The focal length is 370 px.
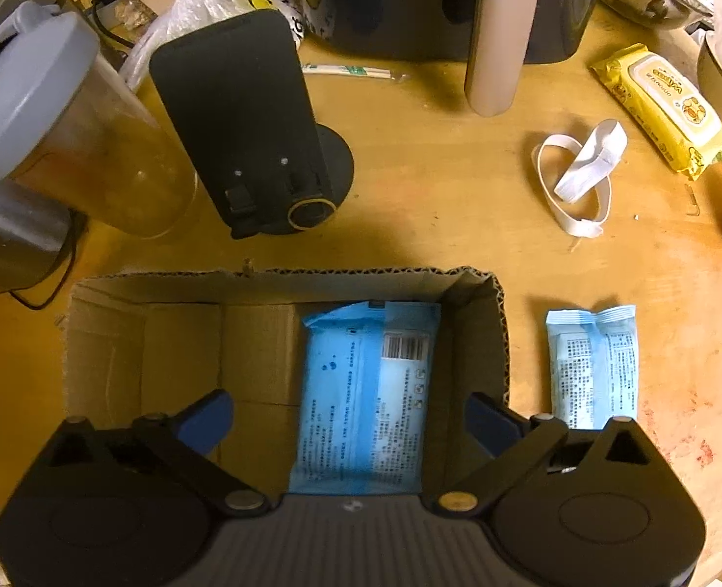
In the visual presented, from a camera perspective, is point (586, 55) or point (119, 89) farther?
point (586, 55)

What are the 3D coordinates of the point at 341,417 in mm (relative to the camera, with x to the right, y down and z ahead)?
(-10, 67, 189)

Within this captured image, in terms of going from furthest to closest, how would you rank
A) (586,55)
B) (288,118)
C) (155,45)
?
(586,55), (155,45), (288,118)

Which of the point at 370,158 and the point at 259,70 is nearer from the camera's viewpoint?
the point at 259,70

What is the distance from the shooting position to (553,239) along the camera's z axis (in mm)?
220

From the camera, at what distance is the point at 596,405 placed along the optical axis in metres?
0.18

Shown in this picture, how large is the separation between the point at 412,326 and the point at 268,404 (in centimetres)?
9.9

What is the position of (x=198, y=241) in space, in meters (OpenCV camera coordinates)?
(-0.114, -0.038, 0.238)

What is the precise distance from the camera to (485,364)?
15.4 centimetres

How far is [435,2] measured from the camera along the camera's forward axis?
0.607 feet

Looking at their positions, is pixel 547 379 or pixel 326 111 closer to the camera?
pixel 547 379

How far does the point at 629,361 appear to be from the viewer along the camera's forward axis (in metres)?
0.18

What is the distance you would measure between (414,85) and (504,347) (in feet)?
0.71

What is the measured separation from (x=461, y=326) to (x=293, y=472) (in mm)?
127

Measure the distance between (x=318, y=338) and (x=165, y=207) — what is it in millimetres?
132

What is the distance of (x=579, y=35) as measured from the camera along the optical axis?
20.6 cm

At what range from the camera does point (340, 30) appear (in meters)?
0.23

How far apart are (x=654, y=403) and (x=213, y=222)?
0.35 m

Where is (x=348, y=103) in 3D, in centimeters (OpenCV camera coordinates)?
(-0.9, -14.4, 24.9)

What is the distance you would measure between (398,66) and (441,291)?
0.649ft

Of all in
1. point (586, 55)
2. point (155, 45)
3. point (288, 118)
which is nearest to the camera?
point (288, 118)

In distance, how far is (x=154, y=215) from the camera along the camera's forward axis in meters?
0.21

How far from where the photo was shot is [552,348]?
0.20 metres
